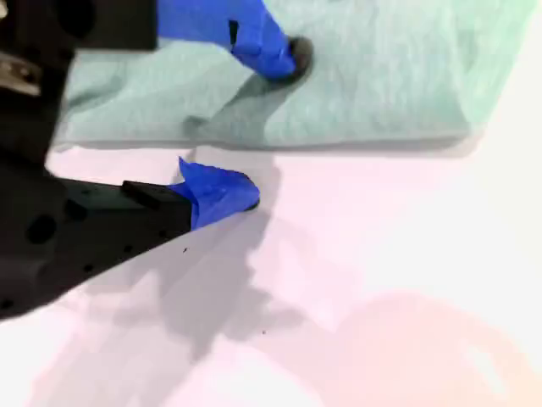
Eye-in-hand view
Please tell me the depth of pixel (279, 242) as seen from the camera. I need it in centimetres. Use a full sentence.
Pixel (279, 242) appears at a camera distance of 14.0 centimetres.
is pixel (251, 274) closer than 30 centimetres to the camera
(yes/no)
yes
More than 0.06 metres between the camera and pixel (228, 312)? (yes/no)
yes
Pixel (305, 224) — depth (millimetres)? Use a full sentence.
The z-distance from the camera to pixel (305, 224) is 137 millimetres.
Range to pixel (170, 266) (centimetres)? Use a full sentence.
Pixel (170, 266) lies at roughly 15.8 centimetres from the camera.
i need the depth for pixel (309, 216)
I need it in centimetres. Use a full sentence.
Looking through the camera, pixel (309, 216) is about 13.7 centimetres away.
